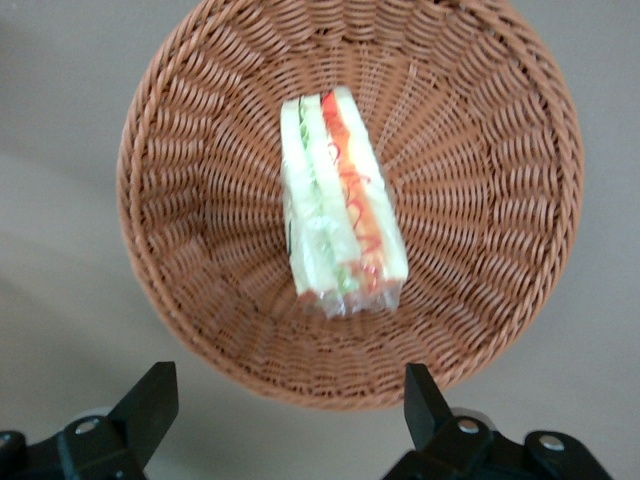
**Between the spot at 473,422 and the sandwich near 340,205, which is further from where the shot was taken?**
sandwich near 340,205

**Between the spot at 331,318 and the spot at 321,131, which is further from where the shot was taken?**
spot at 331,318

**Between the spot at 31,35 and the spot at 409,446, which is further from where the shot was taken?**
spot at 409,446

